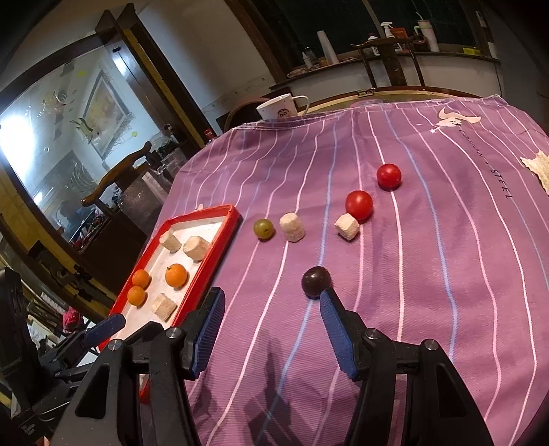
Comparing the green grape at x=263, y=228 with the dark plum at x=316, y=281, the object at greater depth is the green grape.
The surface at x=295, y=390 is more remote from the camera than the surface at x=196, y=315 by 3.7 cm.
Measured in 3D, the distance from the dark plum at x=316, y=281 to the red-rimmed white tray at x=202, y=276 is 13.6 cm.
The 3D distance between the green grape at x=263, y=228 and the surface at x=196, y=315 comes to 17.2 cm.
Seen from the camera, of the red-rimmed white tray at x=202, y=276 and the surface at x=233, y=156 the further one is the surface at x=233, y=156.
